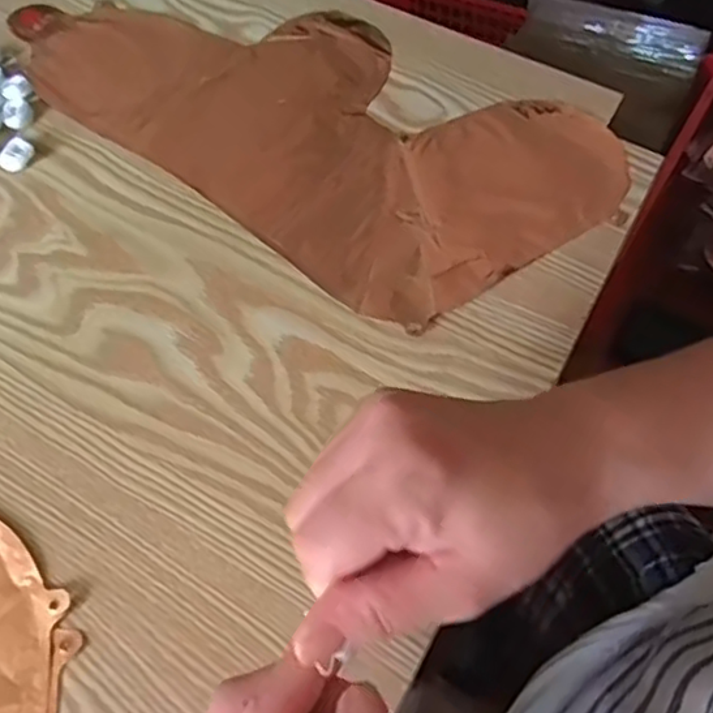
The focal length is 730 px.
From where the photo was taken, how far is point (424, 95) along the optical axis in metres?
0.508

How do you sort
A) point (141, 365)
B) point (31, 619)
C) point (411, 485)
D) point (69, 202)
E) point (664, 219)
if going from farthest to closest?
1. point (664, 219)
2. point (69, 202)
3. point (141, 365)
4. point (31, 619)
5. point (411, 485)

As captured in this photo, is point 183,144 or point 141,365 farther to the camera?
point 183,144

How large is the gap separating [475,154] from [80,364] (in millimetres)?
282

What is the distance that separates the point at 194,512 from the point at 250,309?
0.395 feet

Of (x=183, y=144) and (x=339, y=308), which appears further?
(x=183, y=144)

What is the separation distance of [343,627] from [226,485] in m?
0.161

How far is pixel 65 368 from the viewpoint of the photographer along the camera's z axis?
0.406 metres

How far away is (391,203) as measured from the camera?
0.461 m

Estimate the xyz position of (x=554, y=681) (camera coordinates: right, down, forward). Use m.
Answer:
(0.123, 0.201, 0.479)

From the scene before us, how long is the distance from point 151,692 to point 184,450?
113mm

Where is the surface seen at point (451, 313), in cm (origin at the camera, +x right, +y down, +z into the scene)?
(5.5, -2.6, 42.6)

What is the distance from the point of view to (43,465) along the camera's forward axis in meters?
0.380

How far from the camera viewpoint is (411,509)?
0.743 feet

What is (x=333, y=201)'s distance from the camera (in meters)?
0.465

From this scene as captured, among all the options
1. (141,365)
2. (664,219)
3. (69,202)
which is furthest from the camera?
(664,219)

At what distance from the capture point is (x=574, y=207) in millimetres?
466

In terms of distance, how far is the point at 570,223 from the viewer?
45.8 centimetres

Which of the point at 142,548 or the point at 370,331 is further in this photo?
the point at 370,331

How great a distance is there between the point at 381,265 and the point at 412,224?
0.035 meters

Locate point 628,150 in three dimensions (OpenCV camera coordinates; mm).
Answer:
(183, -140, 490)

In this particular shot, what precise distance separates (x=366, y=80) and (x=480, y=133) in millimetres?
93

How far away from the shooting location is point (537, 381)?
1.339ft
